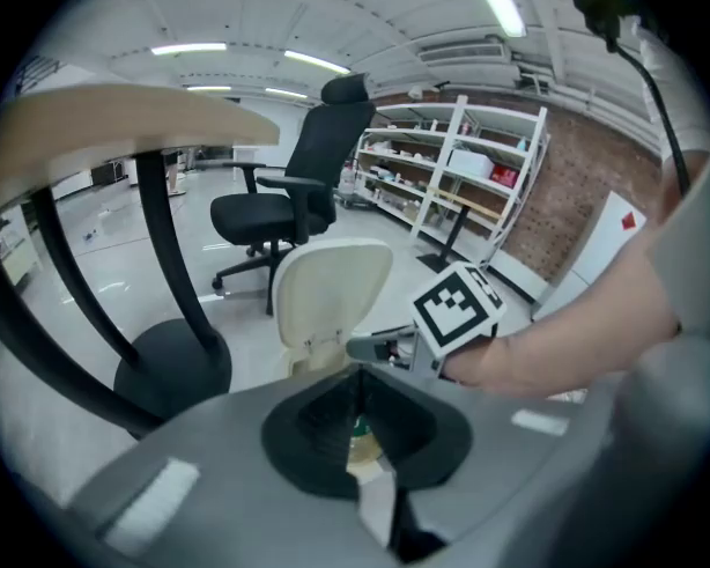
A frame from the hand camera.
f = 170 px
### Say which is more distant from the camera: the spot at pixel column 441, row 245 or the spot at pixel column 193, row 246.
the spot at pixel column 441, row 245

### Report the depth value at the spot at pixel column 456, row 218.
228.3 cm

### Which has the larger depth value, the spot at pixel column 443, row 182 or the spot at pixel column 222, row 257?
the spot at pixel column 443, row 182

